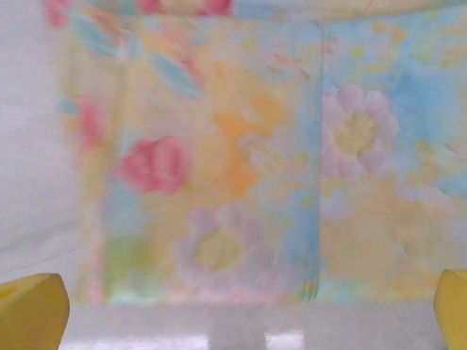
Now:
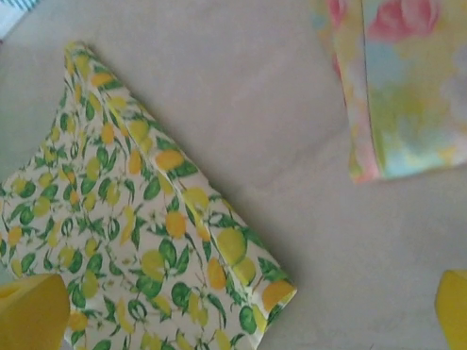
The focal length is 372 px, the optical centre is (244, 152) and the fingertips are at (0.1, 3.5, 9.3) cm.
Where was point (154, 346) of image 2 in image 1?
out of view
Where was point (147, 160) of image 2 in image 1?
out of view
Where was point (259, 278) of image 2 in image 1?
out of view
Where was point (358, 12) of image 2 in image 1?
[112, 140]
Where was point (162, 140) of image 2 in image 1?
out of view
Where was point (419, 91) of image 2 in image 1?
[153, 244]
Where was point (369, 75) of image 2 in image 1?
[110, 219]
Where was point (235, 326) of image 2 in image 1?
out of view
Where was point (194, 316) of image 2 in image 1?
out of view
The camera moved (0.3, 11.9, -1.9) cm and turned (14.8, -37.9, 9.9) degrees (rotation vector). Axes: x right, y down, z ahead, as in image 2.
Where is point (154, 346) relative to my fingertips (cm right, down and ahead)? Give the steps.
Match in image 1: out of view, so can't triangulate
Depth ≈ 28.6 cm
Right of the camera ≈ -7.0 cm
Down from the camera ≈ 15.1 cm
From the fingertips = (right, down, depth) − fingertips = (-7.0, 15.1, 28.6) − (0.1, 3.5, 9.3) = (-7.1, 11.6, 19.3) cm
Between the fingers? no
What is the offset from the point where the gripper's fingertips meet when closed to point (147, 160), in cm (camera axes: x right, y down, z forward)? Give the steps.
Match in image 1: out of view, so can't triangulate
Depth ≈ 30.9 cm
Right of the camera = (x − centre x) × depth / focal length = (147 − 244) × 30.9 / 372 = -8.1 cm
Down from the camera = (y − centre y) × depth / focal length = (160 − 152) × 30.9 / 372 = 0.7 cm
From the fingertips = (right, down, depth) − fingertips = (-8.1, 0.7, 30.9) − (0.1, 3.5, 9.3) = (-8.2, -2.8, 21.6) cm
Between the fingers? no
